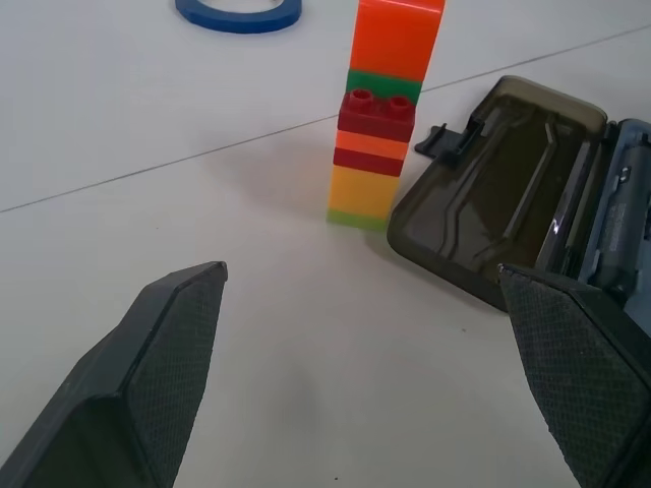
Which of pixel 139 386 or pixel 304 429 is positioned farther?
pixel 304 429

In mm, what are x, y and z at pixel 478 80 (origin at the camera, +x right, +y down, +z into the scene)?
(131, -142, 342)

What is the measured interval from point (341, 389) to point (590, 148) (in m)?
0.242

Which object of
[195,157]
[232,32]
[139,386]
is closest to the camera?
[139,386]

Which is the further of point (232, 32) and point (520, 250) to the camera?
point (232, 32)

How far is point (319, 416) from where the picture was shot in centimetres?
15.3

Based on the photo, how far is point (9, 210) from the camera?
0.210 metres

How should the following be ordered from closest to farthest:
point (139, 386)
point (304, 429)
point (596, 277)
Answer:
point (139, 386)
point (304, 429)
point (596, 277)

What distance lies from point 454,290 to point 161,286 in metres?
0.157

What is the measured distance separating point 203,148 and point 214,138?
1.2 cm

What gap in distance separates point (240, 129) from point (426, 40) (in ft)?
0.484

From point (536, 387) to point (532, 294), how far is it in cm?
2.0

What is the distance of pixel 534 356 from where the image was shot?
0.086 metres

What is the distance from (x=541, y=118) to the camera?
297mm

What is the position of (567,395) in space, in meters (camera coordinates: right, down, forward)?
(0.045, 0.028, 0.074)

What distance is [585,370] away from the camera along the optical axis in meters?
0.069

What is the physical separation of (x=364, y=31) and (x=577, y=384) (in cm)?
14.4

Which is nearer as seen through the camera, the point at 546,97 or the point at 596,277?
the point at 596,277

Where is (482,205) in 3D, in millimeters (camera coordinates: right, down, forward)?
(91, -23, 232)

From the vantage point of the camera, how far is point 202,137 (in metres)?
0.260

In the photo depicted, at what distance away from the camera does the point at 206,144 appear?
10.08 inches

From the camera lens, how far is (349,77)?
17.4cm

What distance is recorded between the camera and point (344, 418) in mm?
154
